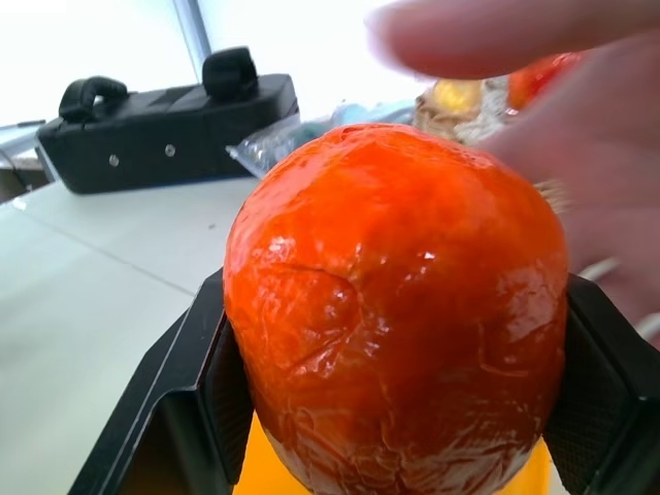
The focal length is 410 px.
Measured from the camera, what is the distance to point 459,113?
0.376 meters

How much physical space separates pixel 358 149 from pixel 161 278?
0.369 meters

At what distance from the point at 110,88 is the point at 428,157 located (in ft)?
2.208

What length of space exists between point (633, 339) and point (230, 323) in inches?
2.48

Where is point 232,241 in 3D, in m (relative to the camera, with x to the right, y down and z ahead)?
(-0.016, -0.001, 0.070)

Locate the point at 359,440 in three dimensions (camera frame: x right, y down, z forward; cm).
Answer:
(0.5, 2.8, 5.8)

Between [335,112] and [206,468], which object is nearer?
[206,468]

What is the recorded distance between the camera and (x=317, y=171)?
6.5 cm

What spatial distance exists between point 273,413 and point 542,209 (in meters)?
0.053

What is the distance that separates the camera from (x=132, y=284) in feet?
1.297

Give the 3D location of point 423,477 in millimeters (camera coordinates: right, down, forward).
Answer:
(15, 35, 61)

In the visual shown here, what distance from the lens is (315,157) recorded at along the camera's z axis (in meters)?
0.069

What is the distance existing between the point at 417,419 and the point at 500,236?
0.092ft

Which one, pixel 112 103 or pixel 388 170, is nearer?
pixel 388 170

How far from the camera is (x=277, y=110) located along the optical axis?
543 millimetres

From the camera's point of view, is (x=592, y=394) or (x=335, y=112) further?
(x=335, y=112)

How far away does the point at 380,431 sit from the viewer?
0.057 meters

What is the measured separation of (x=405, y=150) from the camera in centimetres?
6.5

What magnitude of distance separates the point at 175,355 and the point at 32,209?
687 millimetres

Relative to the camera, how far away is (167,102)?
0.564m

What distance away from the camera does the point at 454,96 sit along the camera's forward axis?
380 mm
